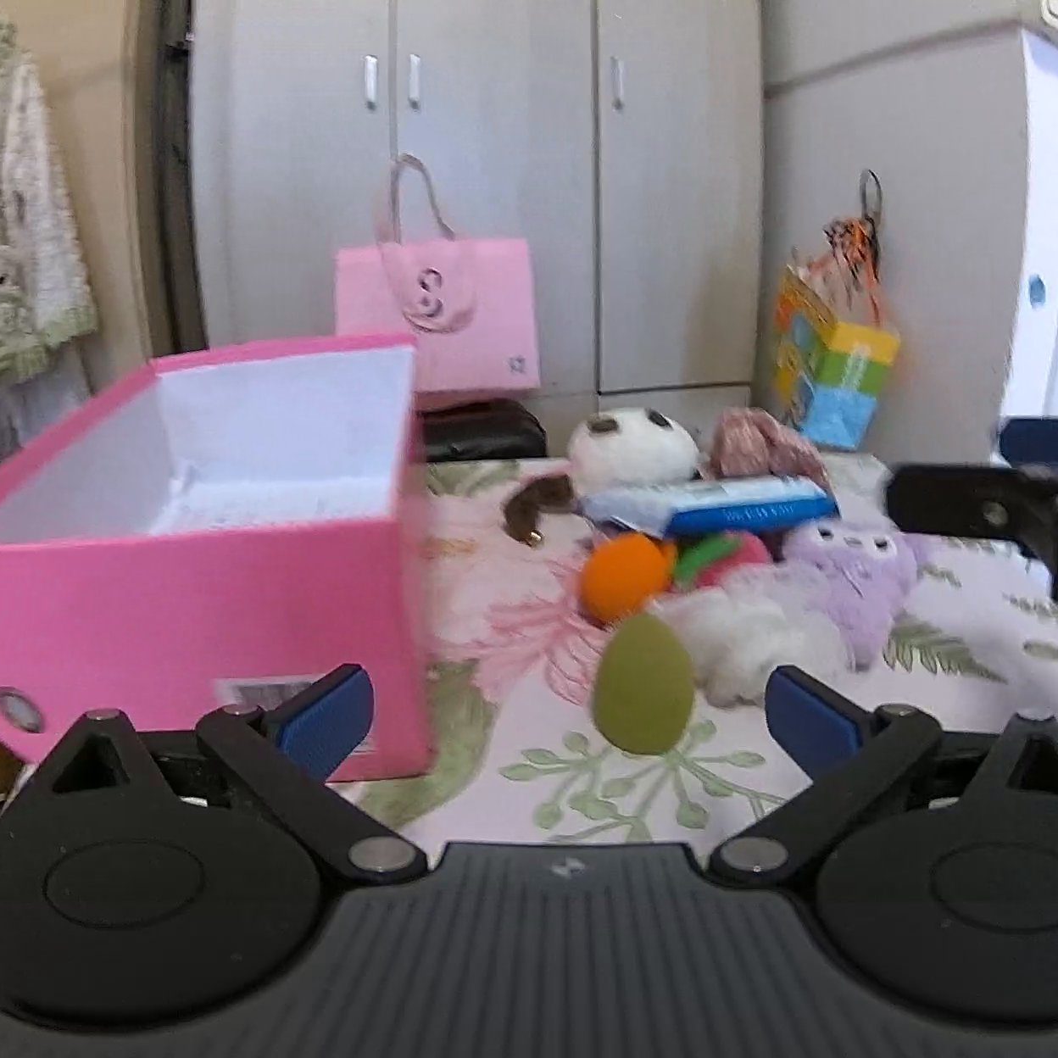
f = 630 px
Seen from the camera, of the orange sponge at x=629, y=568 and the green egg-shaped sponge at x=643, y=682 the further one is the orange sponge.
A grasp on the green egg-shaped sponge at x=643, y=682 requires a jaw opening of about 4 centimeters.
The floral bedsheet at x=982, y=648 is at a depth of 27 centimeters.
